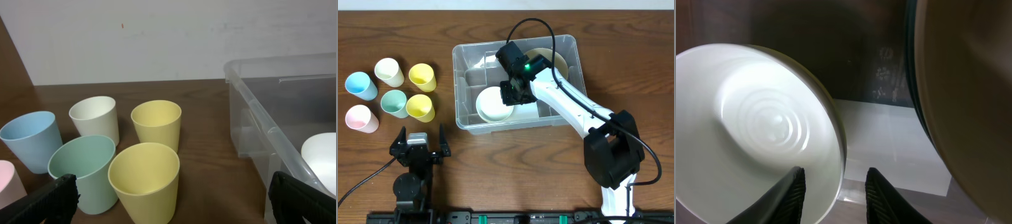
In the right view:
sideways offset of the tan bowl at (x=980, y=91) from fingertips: Right by 10.1 centimetres.
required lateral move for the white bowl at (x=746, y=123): Left.
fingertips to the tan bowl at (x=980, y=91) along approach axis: 6.0 centimetres.
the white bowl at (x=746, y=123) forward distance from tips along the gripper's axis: 7.5 centimetres.
